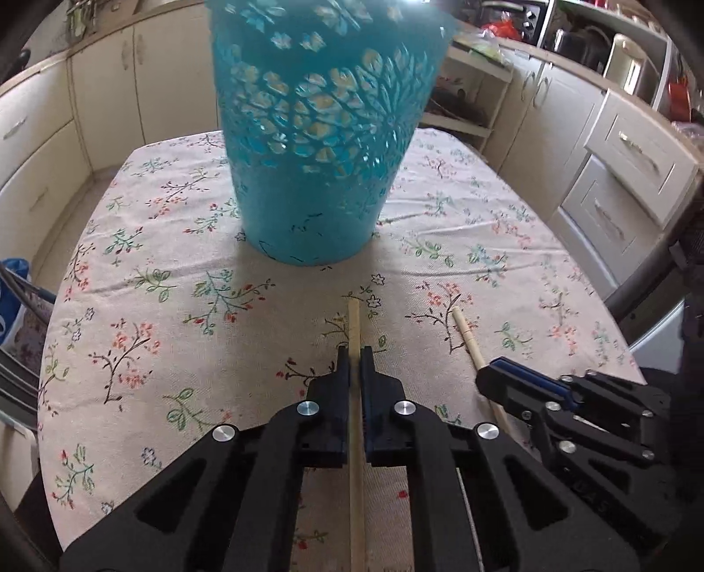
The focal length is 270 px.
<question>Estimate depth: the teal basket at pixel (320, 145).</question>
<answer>approximately 10.4 centimeters</answer>
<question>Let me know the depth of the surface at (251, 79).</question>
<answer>approximately 7.9 centimeters</answer>
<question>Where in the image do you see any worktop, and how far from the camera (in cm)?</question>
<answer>(175, 308), 13.6 centimeters</answer>
